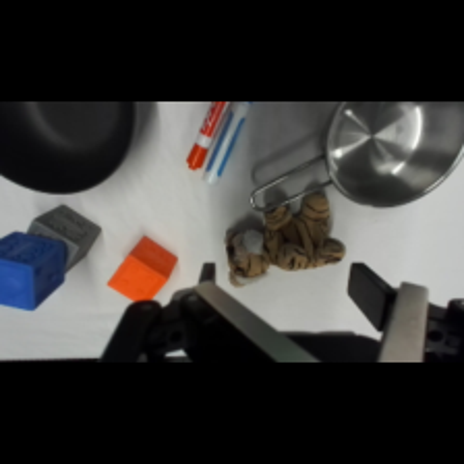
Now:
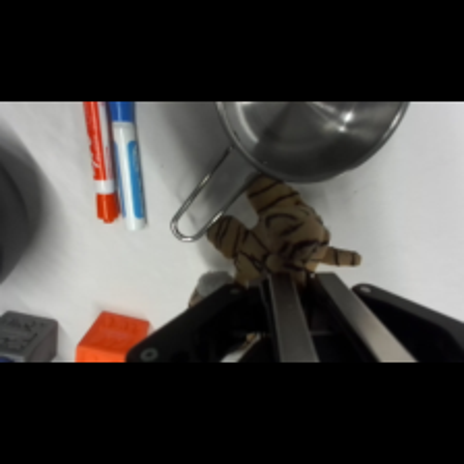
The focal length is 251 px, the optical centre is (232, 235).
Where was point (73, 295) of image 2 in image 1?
[128, 214]
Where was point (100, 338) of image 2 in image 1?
[143, 255]
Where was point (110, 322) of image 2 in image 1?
[151, 246]
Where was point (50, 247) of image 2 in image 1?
[130, 168]
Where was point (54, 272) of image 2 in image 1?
[122, 189]
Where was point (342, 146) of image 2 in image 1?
[388, 186]
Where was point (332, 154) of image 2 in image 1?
[378, 189]
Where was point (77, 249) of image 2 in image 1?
[151, 179]
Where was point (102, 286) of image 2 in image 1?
[155, 217]
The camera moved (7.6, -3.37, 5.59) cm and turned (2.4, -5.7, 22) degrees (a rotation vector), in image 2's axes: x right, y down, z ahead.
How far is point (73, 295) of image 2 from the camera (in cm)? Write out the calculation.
Match in image 1: (128, 214)
Lens distortion: small
Corrected for the turn = (128, 214) rotated by (-2.4, 5.7, -22) degrees = (157, 259)
Parallax in x = 157 − 73 = 84 px
Pixels from centre = 157 − 232 = -75 px
Depth = (focal length × move right − pixels from centre × move ahead) / parallax = (251 × 7.6 − (-75) × 5.59) / 84 = (1907.6 − (-419.25)) / 84 = 2326.85 / 84 = 27.7 cm
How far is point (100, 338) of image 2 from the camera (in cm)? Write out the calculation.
Match in image 1: (143, 255)
Lens distortion: small
Corrected for the turn = (143, 255) rotated by (-2.4, 5.7, -22) degrees = (185, 291)
Parallax in x = 185 − 100 = 85 px
Pixels from centre = 185 − 232 = -47 px
Depth = (focal length × move right − pixels from centre × move ahead) / parallax = (251 × 7.6 − (-47) × 5.59) / 85 = (1907.6 − (-262.73)) / 85 = 2170.33 / 85 = 25.5 cm
